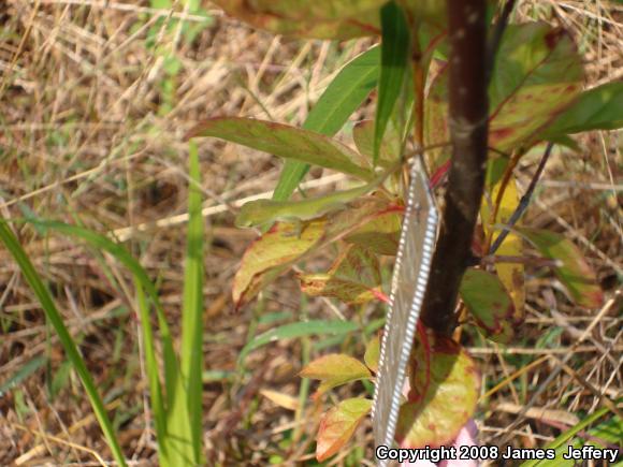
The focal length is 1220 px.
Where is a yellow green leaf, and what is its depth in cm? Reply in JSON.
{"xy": [339, 425], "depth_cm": 51.5}
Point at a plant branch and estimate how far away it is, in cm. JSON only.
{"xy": [522, 201], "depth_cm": 50.3}
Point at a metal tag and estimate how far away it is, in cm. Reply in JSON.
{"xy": [404, 305], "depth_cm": 43.9}
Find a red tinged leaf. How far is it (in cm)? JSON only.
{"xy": [299, 244], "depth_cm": 46.6}
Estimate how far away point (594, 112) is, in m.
0.446
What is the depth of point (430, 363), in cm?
48.0
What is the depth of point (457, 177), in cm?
42.1
